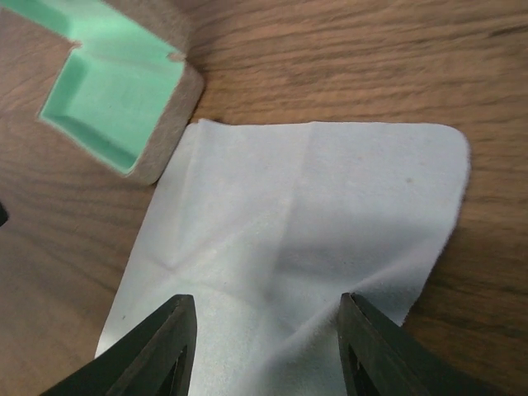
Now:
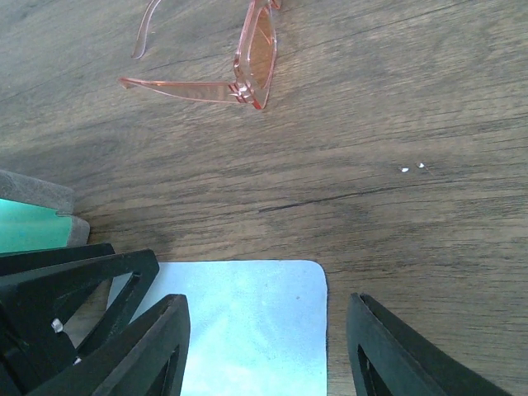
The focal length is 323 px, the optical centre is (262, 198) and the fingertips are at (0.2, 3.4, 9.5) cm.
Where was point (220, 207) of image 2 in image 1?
[407, 31]
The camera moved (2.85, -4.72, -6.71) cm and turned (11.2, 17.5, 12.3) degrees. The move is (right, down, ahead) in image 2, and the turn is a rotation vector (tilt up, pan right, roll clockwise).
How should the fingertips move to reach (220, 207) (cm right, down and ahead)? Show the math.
Match in image 1: (407, 31)
Lens distortion: small
Corrected for the turn = (407, 31) rotated by (-11.2, -17.5, -12.3) degrees = (267, 99)
Parallax in y = 99 − 207 = -108 px
Pixels from centre = 99 − 198 = -99 px
Depth = (focal length × move down − pixels from centre × move ahead) / parallax = (323 × (-4.72) − (-99) × (-6.71)) / (-108) = (-1524.56 − 664.29) / (-108) = -2188.85 / (-108) = 20.3 cm
Right of the camera = (x − centre x) × depth / focal length = (220 − 262) × 20.3 / 323 = -2.6 cm
Down from the camera = (y − centre y) × depth / focal length = (207 − 198) × 20.3 / 323 = 0.6 cm
Offset = (right, down, depth) − fingertips = (-2.6, 0.6, 20.3) − (0.2, 3.4, 9.5) = (-2.8, -2.8, 10.8) cm
Would closing now pinch that exact spot? no
